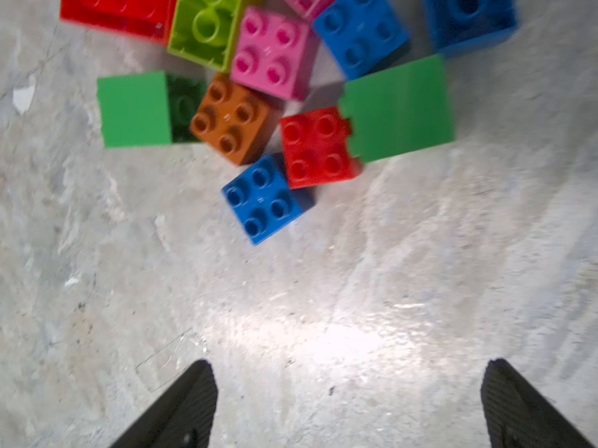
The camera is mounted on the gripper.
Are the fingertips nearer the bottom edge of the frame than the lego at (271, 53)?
yes
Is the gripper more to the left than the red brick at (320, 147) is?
no
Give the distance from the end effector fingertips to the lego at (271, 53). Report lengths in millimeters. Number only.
131
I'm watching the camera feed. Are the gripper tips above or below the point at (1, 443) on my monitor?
above
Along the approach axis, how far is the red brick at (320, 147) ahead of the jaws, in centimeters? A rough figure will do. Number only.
9
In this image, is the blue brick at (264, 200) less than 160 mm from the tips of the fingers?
yes
